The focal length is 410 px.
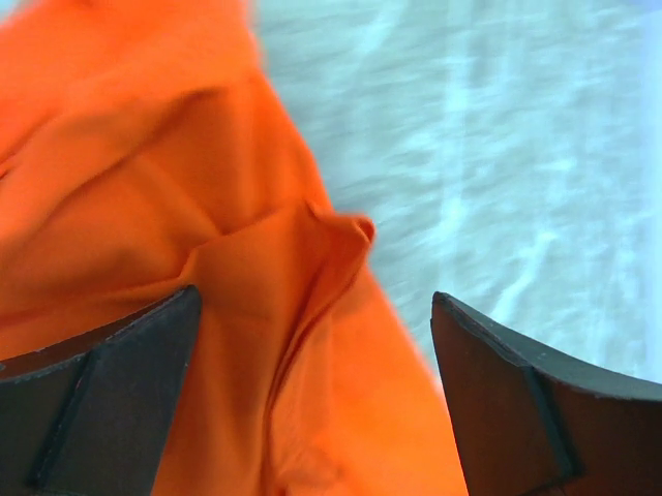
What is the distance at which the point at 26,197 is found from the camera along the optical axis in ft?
0.371

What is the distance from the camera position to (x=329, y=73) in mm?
184

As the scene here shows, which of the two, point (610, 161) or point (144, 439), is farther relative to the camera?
point (610, 161)

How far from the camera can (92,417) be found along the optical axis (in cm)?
8.4

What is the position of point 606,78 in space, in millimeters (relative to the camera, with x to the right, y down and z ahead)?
(259, -161, 374)

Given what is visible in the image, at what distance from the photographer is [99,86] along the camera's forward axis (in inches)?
4.85

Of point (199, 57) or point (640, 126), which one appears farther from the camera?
point (640, 126)

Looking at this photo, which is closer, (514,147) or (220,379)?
(220,379)

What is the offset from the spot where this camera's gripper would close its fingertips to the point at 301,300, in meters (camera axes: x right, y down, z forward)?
(-0.006, 0.003, 0.023)

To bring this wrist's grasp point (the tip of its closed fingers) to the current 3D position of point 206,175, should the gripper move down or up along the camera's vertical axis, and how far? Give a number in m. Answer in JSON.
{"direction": "up", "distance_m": 0.045}

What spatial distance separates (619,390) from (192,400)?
131 mm

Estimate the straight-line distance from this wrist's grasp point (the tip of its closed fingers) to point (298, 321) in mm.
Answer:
27

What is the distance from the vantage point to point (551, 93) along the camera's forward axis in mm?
312

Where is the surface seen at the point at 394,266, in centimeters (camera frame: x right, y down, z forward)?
(3.5, 0.8, 21.7)

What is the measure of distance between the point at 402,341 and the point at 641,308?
1.372 feet

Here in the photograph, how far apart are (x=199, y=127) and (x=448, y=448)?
0.706 feet

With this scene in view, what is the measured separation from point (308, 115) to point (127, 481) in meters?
0.148

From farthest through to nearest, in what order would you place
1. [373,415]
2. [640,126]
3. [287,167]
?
[640,126], [373,415], [287,167]

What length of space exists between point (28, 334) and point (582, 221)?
40.1cm

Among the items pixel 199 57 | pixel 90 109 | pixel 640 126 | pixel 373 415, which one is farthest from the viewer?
pixel 640 126

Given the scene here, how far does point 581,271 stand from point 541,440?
1.148 ft

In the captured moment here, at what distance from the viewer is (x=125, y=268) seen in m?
0.133

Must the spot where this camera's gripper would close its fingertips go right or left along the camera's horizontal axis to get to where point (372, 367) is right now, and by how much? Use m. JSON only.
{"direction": "right", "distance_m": 0.028}

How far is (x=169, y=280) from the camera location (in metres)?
0.143

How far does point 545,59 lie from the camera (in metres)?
0.304

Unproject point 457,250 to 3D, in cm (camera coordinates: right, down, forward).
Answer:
(7.9, 0.0, 24.9)

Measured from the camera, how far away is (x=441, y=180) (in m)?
0.237
